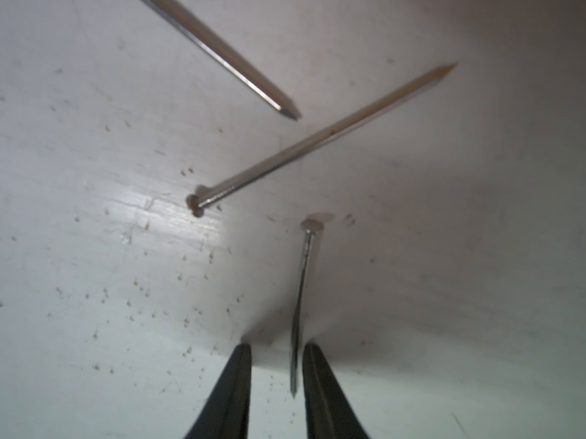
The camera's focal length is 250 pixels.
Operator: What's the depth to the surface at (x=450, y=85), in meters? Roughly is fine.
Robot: 0.06 m.
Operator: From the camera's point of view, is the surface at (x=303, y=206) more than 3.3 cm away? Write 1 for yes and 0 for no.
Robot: 1
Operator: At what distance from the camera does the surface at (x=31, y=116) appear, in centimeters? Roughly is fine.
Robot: 6 cm.
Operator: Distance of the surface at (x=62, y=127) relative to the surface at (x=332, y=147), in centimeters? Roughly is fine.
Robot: 7 cm.
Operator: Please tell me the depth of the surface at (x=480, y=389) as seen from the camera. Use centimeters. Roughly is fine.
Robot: 10 cm.
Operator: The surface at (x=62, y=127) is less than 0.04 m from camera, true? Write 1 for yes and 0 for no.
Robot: 0
